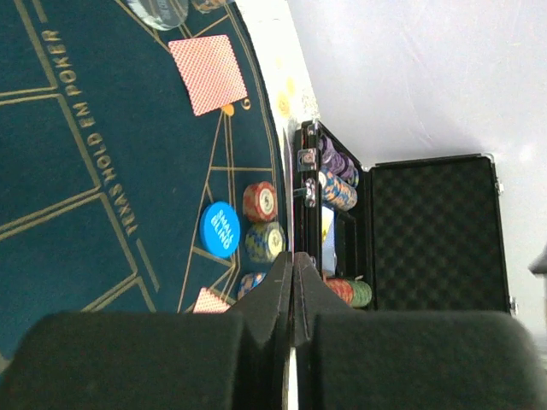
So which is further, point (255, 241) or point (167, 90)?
point (255, 241)
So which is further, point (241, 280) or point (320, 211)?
point (320, 211)
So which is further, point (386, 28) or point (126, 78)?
point (386, 28)
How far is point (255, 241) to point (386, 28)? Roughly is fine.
0.39 m
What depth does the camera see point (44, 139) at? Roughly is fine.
0.22 m
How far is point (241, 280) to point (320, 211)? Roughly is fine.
0.14 m
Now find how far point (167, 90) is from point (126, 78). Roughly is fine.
0.04 m
